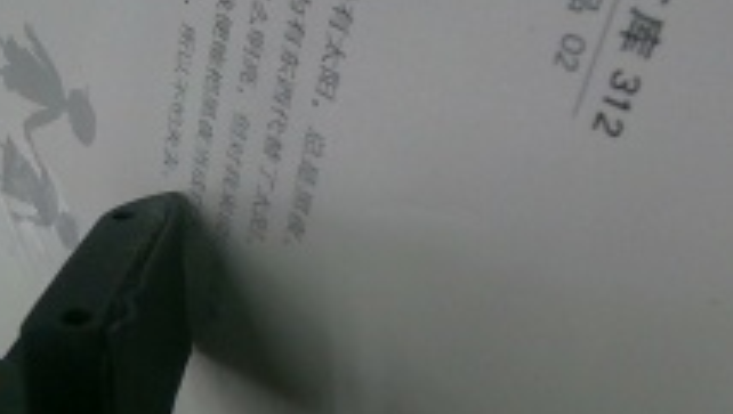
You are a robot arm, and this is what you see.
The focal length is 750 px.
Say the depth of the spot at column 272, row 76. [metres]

0.094 metres

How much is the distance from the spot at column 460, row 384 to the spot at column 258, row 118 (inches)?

1.6 inches

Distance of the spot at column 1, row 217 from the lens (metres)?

0.164 metres

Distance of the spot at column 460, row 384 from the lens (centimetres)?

8.3 centimetres

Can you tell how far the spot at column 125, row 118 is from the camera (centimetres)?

12.2 centimetres

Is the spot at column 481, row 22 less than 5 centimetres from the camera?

no

